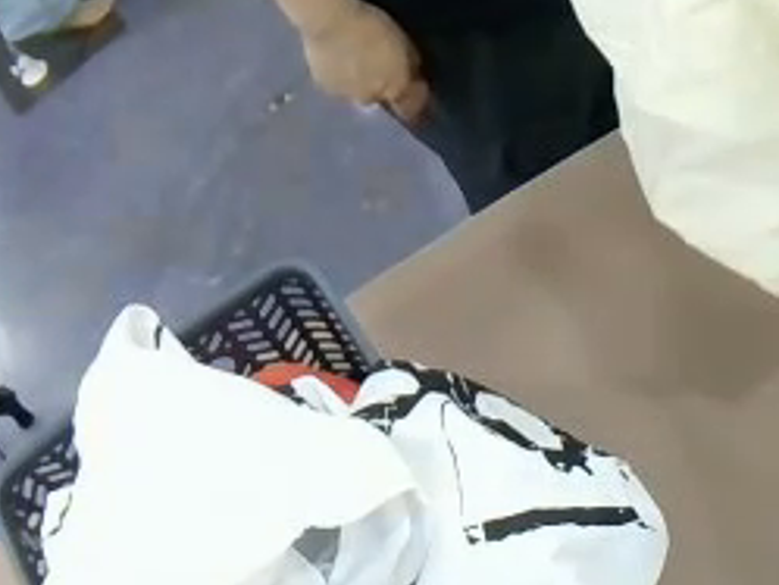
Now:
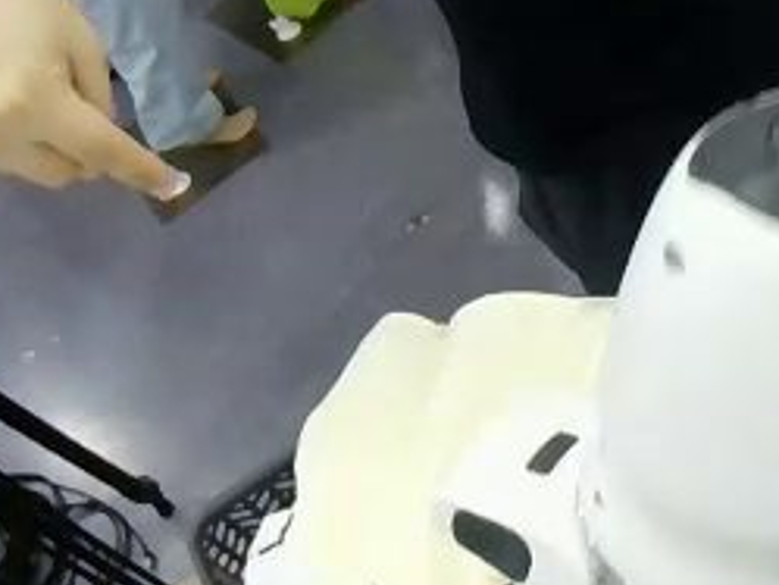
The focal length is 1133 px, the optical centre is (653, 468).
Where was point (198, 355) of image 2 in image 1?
[56, 253]
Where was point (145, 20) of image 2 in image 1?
out of view
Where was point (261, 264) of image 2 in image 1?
[119, 153]
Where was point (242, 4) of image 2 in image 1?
out of view
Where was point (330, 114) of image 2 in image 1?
out of view
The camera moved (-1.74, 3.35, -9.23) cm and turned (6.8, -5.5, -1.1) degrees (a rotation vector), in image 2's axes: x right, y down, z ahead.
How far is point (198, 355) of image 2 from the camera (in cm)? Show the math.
Match in image 1: (56, 253)
Lens distortion: too large to triangulate
Depth by eye ≈ 201.3 cm
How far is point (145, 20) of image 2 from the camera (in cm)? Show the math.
Match in image 1: out of view, so can't triangulate
Depth by eye ≈ 186.2 cm
